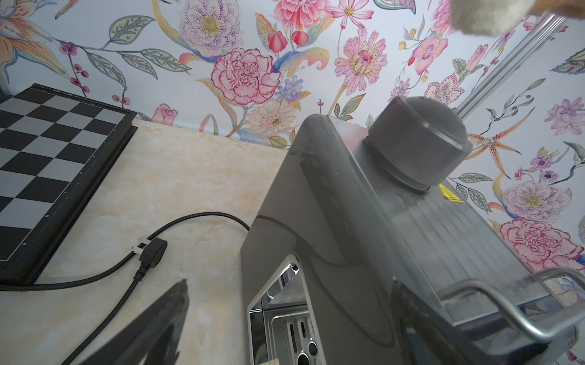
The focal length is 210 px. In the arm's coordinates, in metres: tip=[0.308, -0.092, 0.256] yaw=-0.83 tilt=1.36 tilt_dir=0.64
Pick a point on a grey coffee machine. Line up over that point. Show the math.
Grey coffee machine: pixel (364, 237)
Spot straight below the gripper: below the image
Offset right in the image ≈ 0.036 m
Offset up in the image ≈ 0.026 m
Image right, in the arm's axes = (cos(yaw), sin(yaw)) = (cos(-0.83), sin(-0.83)) = (0.675, -0.738)
Image up, in the arm's axes = (-sin(yaw), cos(yaw)) = (0.738, 0.675)
Move = offset right * image right + offset up * image up = 0.036 * (0.675, -0.738) + 0.026 * (0.738, 0.675) = (0.043, -0.009) m
Goal = tip + move = (0.308, -0.092) + (0.043, -0.009) = (0.351, -0.101) m
Length of the move = sqrt(0.043^2 + (-0.009)^2) = 0.044 m
Lined up to begin with (within 0.02 m)? 0.044 >= 0.02, so no
